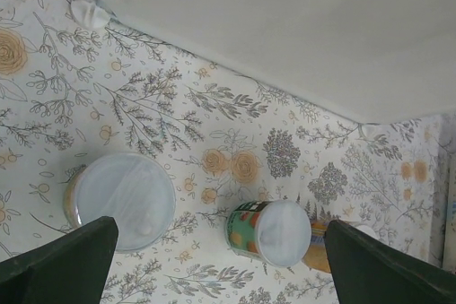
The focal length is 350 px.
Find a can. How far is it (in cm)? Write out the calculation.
Position in the image: (268, 231)
Endpoints: (226, 233), (311, 233)
Span in the image = 311 - 226 = 85 px
Actual span ≈ 9.0 cm
Distance from the camera = focal length × actual span / span in the image = 350 × 9.0 / 85 = 37.1 cm
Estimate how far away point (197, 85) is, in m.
0.383
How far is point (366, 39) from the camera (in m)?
0.304
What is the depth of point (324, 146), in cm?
47.8
